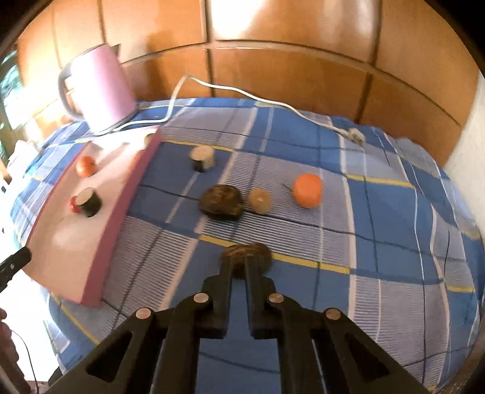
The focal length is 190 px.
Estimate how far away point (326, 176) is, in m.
0.247
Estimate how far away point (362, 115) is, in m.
0.347
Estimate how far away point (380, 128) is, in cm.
34.8
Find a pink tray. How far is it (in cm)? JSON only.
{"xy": [83, 255], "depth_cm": 16.5}
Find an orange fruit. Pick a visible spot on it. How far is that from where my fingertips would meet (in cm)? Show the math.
Where the fingertips would meet: at (240, 262), depth ~ 12.9 cm
Orange fruit: at (307, 186), depth ~ 19.2 cm
Forward = object depth - fingertip depth = 19.2 - 12.9 = 6.3 cm
Right of the fingertips ~ 7.3 cm
Down from the fingertips ~ -6.3 cm
Total distance = sqrt(forward**2 + right**2 + down**2) = sqrt(6.3**2 + 7.3**2 + (-6.3)**2) = 11.5 cm
